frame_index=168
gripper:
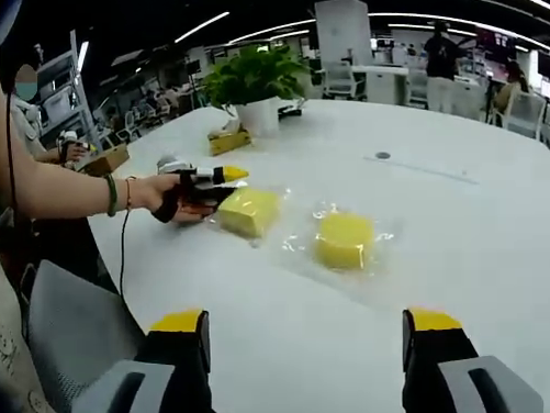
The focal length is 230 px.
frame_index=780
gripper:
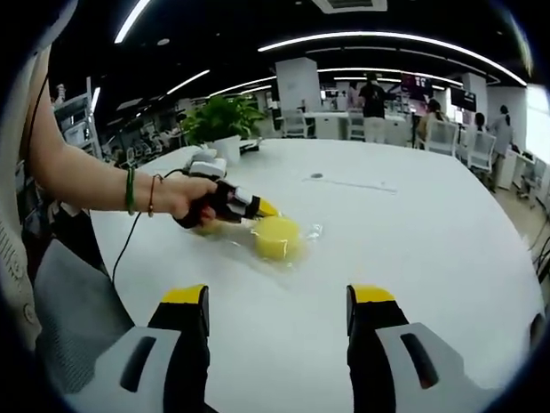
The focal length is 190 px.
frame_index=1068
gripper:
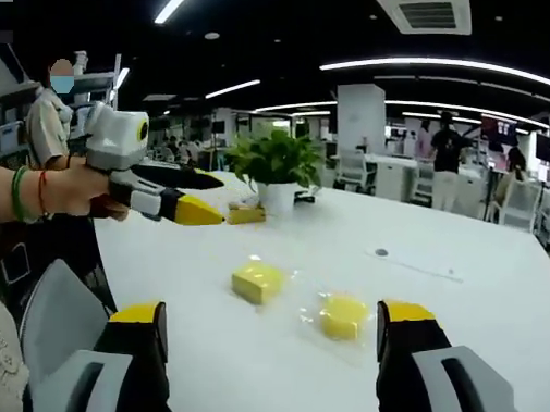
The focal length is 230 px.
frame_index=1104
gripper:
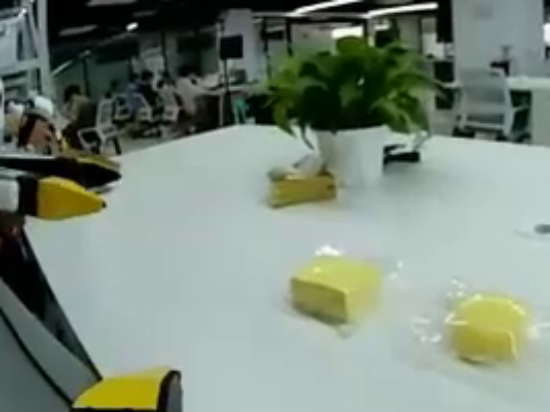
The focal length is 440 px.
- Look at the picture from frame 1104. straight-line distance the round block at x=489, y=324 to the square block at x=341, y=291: 16 cm
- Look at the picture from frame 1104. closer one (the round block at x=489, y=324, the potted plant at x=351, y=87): The round block
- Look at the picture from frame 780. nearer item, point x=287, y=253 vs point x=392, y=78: Point x=287, y=253
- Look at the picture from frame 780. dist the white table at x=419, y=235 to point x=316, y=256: 21 cm
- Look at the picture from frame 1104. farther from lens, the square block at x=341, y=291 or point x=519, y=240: Point x=519, y=240
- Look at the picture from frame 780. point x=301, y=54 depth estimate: 419 cm
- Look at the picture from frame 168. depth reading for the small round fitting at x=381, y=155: 53 cm
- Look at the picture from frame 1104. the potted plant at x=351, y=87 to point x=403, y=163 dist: 34 cm
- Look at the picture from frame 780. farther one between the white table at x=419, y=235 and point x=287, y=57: Point x=287, y=57
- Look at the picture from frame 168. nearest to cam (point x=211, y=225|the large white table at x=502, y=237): The large white table at x=502, y=237
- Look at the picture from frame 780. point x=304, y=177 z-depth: 59 cm
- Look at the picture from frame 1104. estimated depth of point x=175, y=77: 591 cm
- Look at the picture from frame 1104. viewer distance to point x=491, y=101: 309 cm
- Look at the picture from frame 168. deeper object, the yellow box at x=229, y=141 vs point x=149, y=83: Point x=149, y=83
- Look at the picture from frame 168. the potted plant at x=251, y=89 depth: 68 cm
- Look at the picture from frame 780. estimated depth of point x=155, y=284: 27 cm
